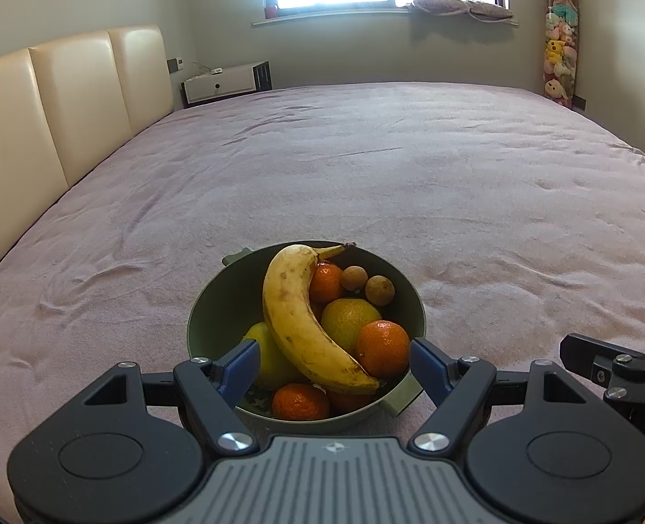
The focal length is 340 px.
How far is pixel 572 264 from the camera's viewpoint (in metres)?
0.36

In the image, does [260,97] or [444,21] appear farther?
[444,21]

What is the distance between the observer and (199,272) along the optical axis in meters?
0.44

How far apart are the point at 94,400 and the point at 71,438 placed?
21 mm

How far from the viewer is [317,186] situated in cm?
60.6

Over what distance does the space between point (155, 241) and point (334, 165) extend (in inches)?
15.06

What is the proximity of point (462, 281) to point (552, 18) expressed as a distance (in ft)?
8.35

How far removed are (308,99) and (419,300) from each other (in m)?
1.19

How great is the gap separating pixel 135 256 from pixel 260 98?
1150mm

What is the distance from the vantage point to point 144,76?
48.67 inches

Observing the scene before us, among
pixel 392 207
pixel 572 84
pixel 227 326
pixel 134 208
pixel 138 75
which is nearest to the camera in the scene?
pixel 227 326

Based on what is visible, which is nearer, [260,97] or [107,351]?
[107,351]

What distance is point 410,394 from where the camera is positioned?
0.642 ft

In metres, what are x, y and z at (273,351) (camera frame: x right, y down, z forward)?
(-0.041, 0.073, 0.267)

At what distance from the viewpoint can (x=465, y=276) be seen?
38.2 cm

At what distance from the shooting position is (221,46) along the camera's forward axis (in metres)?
1.95

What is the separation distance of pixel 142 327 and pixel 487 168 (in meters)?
0.67

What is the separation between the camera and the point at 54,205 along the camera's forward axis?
2.598 ft

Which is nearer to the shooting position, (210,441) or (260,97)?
(210,441)

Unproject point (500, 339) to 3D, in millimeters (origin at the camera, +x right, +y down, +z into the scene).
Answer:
(182, 80, 304)

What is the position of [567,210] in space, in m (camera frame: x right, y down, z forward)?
(0.421, -0.090, 0.461)

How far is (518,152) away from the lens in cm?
66.5

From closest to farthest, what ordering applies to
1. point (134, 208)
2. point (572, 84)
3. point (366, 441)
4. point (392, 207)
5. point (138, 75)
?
point (366, 441) < point (392, 207) < point (134, 208) < point (138, 75) < point (572, 84)
